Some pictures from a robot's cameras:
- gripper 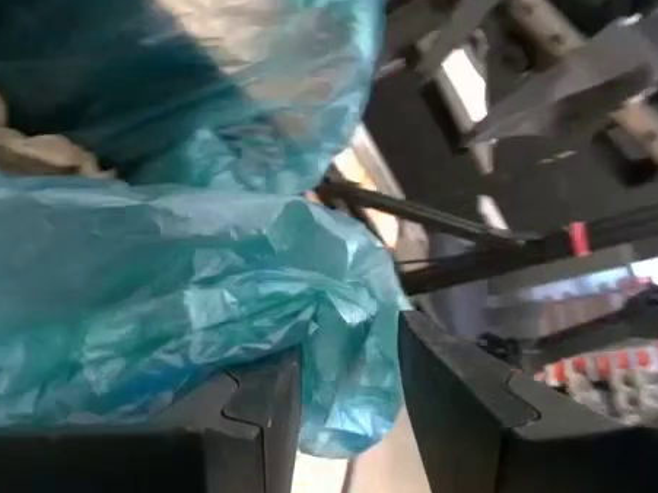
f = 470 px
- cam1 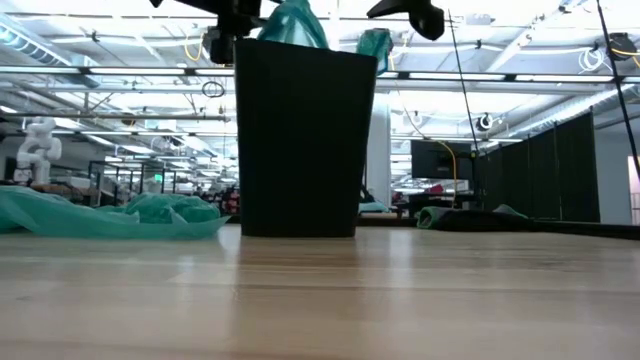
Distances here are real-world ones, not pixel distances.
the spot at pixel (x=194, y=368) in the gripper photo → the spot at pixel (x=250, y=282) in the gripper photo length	0.02 m
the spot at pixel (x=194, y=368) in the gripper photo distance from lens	0.08 m
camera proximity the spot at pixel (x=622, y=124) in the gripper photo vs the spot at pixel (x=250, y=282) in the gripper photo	The spot at pixel (x=250, y=282) in the gripper photo
